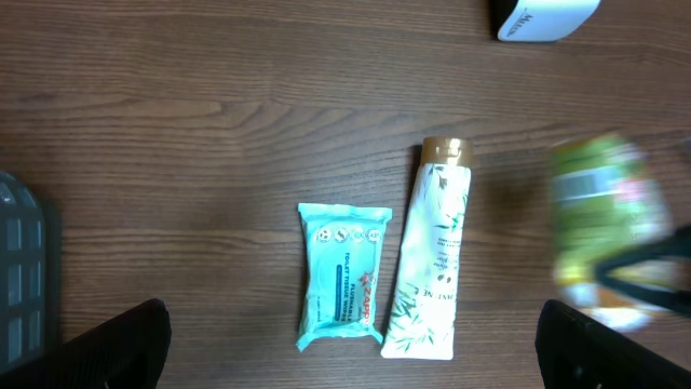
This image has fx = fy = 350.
Operator: Please tell me how long the tube located at [423, 311] is. No need to be exact.
Robot: roughly 206 millimetres
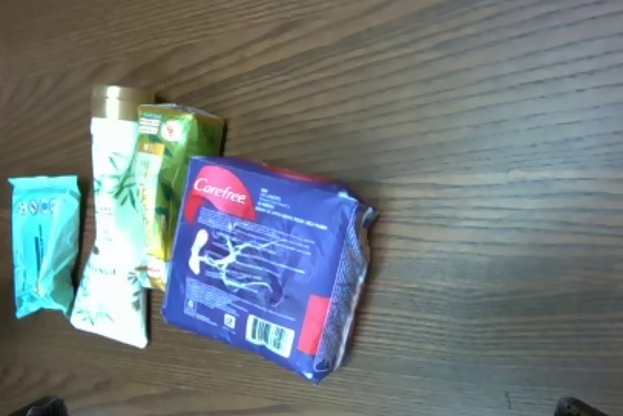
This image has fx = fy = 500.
Operator: Please tell me how long the packet located at [43, 195] is. No need to be exact.
Robot: roughly 118 millimetres
